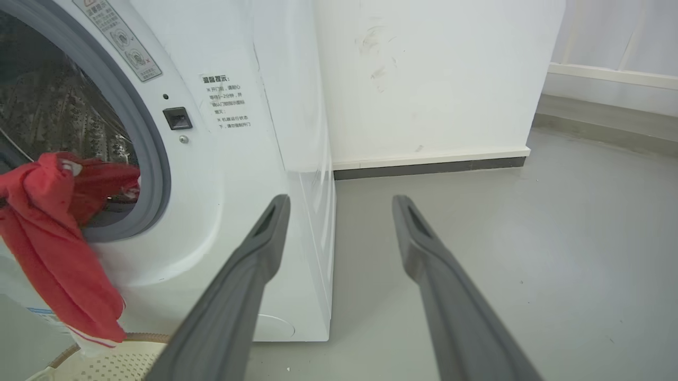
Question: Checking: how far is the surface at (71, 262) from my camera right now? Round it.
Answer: 0.33 m

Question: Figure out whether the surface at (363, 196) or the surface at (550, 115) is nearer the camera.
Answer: the surface at (363, 196)

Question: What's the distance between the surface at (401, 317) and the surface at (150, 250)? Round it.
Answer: 0.49 m

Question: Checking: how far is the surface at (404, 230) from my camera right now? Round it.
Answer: 0.09 m

